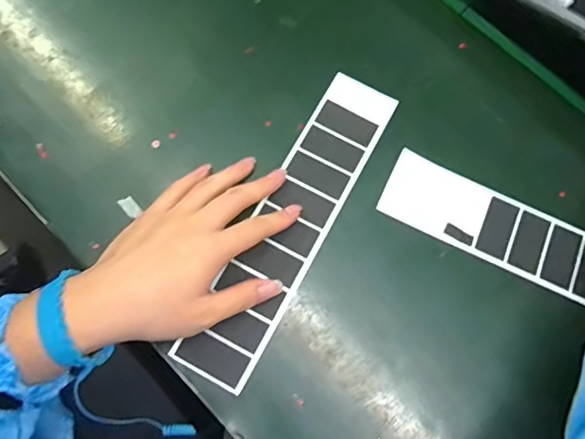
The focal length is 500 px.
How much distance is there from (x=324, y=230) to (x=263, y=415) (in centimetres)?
14.2

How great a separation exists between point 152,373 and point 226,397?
0.169m

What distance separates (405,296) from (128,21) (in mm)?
334

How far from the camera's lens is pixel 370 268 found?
38.5cm

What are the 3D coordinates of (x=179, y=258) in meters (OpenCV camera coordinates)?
(-0.074, 0.026, 0.327)

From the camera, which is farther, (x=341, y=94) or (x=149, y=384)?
(x=149, y=384)

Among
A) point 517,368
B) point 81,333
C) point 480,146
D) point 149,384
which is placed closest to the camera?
point 81,333

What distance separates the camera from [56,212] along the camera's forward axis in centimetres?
38.2

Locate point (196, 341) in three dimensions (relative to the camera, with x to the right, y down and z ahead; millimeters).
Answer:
(-68, 87, 357)

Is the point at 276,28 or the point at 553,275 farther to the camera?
the point at 276,28

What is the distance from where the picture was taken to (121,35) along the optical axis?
436 millimetres

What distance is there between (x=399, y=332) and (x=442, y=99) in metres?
0.205

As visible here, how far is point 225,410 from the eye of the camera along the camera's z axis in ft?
1.132

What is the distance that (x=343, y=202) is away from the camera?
398 mm

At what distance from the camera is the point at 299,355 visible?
360mm

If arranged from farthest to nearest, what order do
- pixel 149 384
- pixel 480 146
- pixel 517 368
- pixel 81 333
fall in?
pixel 149 384 → pixel 480 146 → pixel 517 368 → pixel 81 333

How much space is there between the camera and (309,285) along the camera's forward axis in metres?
0.376

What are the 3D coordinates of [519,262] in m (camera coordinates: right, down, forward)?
(0.178, 0.033, 0.392)

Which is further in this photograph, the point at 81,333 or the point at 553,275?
the point at 553,275

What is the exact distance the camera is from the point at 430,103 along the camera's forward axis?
16.98 inches

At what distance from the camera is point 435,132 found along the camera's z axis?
42.1cm

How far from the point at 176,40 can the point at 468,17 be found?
0.277 meters

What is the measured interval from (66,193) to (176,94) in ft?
0.389
